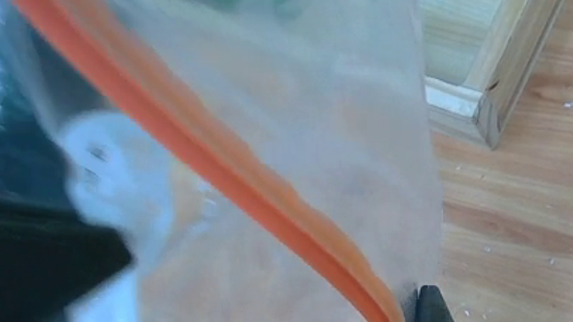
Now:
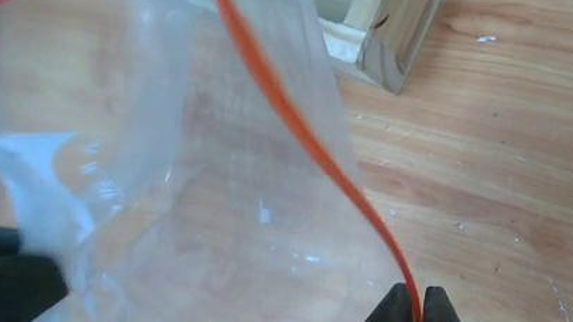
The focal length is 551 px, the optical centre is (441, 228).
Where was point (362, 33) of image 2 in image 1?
[478, 93]
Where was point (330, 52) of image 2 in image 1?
[450, 109]
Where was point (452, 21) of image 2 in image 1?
[541, 90]
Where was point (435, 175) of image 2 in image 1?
[527, 217]
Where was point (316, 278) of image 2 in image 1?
hidden
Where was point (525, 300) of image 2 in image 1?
out of view
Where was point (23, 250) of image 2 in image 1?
moved
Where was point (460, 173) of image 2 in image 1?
[550, 215]
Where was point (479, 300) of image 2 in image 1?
out of view
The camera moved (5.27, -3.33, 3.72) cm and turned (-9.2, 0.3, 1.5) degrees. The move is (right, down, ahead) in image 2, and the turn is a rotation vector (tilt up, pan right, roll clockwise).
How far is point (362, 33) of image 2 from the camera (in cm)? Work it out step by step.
Match in image 1: (478, 93)
Lens distortion: small
Corrected for the turn = (478, 93) rotated by (9.2, -0.3, -1.5) degrees = (472, -6)
Disparity in x = 472 - 362 = 110 px
Pixels from centre = 472 - 441 = 31 px
Depth = (focal length · move right - pixels from centre · move ahead) / disparity = (551 · 5.27 - 31 · 3.72) / 110 = (2903.77 - 115.32) / 110 = 2788.45 / 110 = 25.3 cm
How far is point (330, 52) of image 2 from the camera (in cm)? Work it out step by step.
Match in image 1: (450, 109)
Lens distortion: small
Corrected for the turn = (450, 109) rotated by (9.2, -0.3, -1.5) degrees = (443, 12)
Disparity in x = 443 - 330 = 113 px
Pixels from centre = 443 - 441 = 2 px
Depth = (focal length · move right - pixels from centre · move ahead) / disparity = (551 · 5.27 - 2 · 3.72) / 113 = (2903.77 - 7.44) / 113 = 2896.33 / 113 = 25.6 cm
